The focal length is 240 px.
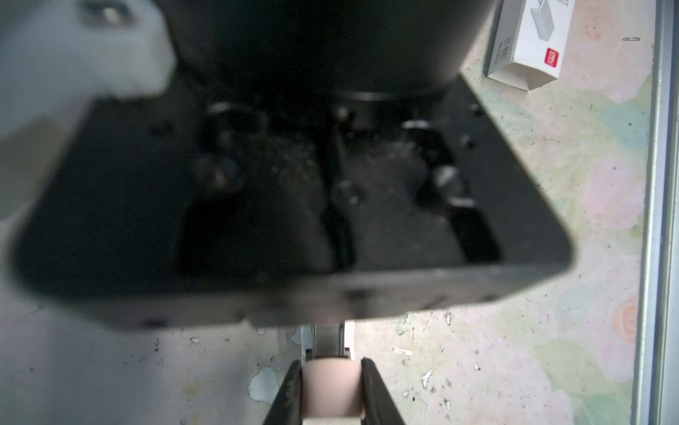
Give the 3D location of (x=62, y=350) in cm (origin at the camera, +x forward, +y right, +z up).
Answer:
(12.6, -14.2, -5.8)

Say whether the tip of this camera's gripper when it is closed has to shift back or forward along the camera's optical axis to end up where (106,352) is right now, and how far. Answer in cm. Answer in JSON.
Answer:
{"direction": "forward", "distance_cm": 3.4}

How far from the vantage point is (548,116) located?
15.3 centimetres

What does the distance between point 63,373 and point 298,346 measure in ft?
0.409

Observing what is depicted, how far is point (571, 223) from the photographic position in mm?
157

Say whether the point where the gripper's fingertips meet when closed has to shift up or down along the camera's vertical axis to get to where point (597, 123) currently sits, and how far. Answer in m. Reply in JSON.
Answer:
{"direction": "up", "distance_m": 0.118}

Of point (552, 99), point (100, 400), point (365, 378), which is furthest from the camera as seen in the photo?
point (552, 99)

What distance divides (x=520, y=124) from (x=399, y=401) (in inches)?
6.99

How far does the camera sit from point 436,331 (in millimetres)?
148

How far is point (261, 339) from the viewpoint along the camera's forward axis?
0.447 ft

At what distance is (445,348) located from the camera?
149mm

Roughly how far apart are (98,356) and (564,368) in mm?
284

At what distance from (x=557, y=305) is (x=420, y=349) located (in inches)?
3.85

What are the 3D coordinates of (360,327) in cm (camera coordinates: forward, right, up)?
(14.3, 1.8, -5.3)

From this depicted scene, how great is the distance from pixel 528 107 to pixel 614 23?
0.080 m

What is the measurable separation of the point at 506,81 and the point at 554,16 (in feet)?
0.109

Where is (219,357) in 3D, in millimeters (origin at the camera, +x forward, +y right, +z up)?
(134, -62, -66)

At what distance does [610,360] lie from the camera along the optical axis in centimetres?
16.2

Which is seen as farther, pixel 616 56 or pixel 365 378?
pixel 616 56

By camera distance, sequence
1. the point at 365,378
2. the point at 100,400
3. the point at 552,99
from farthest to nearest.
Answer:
1. the point at 552,99
2. the point at 100,400
3. the point at 365,378

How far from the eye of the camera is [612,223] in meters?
0.160

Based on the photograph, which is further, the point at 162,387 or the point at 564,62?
the point at 564,62

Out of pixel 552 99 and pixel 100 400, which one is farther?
pixel 552 99

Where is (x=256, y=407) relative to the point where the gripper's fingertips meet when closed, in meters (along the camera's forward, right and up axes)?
(0.042, -0.042, -0.043)

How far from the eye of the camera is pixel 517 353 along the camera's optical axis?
15.4 centimetres

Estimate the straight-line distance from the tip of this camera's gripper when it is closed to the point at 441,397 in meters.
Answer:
0.100

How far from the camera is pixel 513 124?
15.1 centimetres
